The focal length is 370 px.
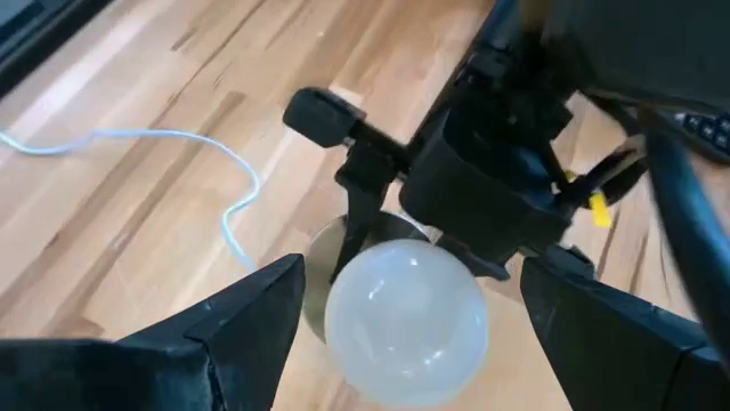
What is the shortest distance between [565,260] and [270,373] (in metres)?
0.162

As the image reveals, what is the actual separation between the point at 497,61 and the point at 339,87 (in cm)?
25.7

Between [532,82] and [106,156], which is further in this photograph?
[106,156]

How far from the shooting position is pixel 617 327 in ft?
0.222

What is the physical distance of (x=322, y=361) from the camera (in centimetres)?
29.0

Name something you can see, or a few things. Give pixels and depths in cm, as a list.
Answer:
- lightbulb [407, 320]: 13.5 cm

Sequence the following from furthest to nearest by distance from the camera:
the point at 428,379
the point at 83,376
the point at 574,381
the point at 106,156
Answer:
the point at 106,156 > the point at 428,379 > the point at 574,381 > the point at 83,376

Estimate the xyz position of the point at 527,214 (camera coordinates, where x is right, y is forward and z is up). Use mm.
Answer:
(56, 129, -2)

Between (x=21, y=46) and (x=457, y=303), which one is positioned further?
(x=21, y=46)

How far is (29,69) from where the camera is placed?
1.220 ft

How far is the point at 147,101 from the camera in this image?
1.212 feet

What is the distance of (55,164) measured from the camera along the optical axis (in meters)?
0.335

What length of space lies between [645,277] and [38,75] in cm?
62.4

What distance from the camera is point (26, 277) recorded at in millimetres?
295

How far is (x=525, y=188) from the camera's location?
0.131 m

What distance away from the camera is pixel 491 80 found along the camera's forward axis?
6.35 inches

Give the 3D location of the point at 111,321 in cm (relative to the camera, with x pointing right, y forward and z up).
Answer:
(-20.2, 28.8, -8.9)

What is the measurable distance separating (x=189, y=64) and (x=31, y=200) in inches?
7.62
